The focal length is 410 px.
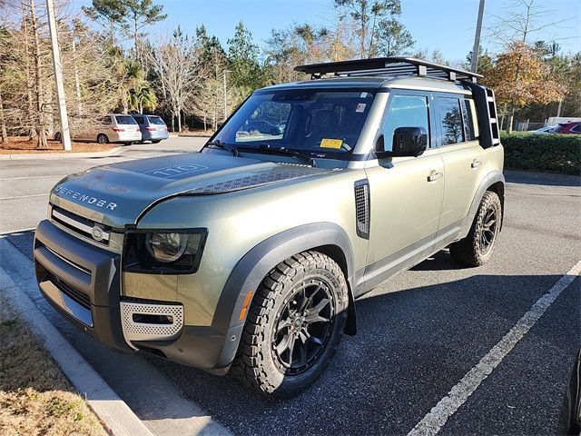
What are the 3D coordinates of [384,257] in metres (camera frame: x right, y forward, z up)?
(0.72, 3.16, -0.30)

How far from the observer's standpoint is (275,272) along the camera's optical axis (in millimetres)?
2299

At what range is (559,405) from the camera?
2.54 m

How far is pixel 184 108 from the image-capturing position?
136ft

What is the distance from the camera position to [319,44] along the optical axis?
112 ft

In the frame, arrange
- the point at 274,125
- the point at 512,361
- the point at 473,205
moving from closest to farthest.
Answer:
the point at 512,361 < the point at 274,125 < the point at 473,205

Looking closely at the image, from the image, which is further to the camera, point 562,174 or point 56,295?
point 562,174

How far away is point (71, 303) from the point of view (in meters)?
2.38

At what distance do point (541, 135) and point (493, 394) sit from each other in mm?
12077

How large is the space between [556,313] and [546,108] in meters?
53.7

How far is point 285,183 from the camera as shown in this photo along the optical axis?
251 centimetres

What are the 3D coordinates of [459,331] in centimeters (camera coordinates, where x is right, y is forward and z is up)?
(138, 337, -93)

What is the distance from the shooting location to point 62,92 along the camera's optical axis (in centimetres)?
1645

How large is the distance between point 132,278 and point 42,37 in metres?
19.1

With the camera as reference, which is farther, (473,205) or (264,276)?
(473,205)

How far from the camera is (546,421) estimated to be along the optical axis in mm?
2395

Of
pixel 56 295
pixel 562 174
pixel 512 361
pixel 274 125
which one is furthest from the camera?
pixel 562 174

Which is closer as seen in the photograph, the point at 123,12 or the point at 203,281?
the point at 203,281

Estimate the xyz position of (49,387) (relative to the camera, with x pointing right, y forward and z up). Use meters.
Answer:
(-1.44, 2.47, -1.01)

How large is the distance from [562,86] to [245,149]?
54.8ft

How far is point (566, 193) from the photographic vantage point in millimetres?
9625

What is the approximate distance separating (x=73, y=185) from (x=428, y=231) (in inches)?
110

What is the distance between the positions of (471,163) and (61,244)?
3.67 meters
